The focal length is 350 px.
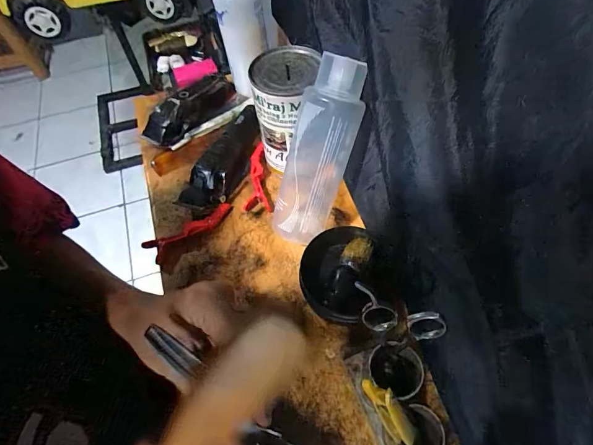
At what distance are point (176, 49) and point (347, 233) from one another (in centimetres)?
110.5

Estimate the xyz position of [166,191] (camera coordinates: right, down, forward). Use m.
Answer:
(-0.172, -0.042, 0.469)

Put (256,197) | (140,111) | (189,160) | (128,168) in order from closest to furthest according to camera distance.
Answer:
(256,197), (189,160), (128,168), (140,111)

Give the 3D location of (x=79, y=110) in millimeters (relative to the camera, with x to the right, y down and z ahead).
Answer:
(-1408, -729, 2312)

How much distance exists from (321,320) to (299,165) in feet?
0.619

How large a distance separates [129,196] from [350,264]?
1667 mm

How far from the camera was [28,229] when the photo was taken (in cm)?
32.6

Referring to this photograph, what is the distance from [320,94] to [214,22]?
1.257 meters

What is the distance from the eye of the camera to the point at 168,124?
0.496 metres

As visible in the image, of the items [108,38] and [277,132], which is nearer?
[277,132]

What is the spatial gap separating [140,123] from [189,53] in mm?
839

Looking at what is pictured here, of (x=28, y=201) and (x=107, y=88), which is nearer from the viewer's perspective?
(x=28, y=201)

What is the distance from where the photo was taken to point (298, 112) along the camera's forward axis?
37.3cm

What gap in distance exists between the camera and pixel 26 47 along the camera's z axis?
7.086 feet

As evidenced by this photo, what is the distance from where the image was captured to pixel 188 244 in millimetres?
431

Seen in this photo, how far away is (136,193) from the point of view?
177.0 centimetres

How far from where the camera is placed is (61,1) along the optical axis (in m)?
1.211

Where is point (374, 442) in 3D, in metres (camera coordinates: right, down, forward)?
(0.069, 0.193, 0.310)

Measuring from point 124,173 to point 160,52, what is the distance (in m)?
0.761

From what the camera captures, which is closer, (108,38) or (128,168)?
(128,168)

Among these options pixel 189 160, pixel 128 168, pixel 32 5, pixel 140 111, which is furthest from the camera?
pixel 140 111

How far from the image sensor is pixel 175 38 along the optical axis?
1195 mm

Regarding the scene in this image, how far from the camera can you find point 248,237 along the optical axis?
0.435 m
